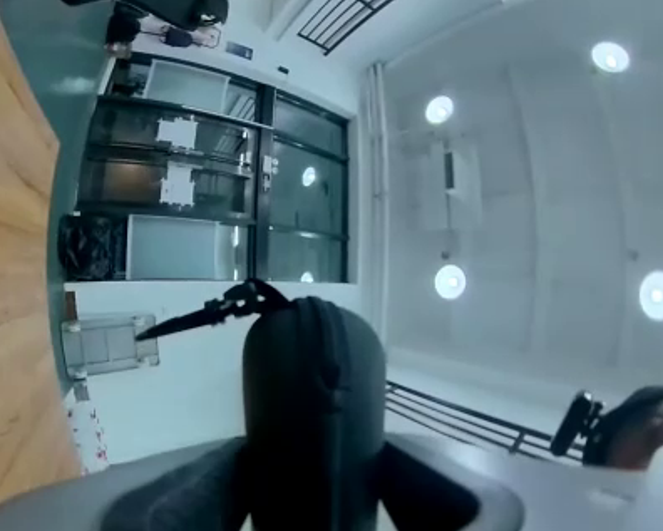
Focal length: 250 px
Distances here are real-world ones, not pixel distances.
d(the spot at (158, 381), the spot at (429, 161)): 17 feet
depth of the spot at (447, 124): 14 feet
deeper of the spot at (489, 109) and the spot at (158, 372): the spot at (489, 109)
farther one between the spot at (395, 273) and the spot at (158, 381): the spot at (395, 273)
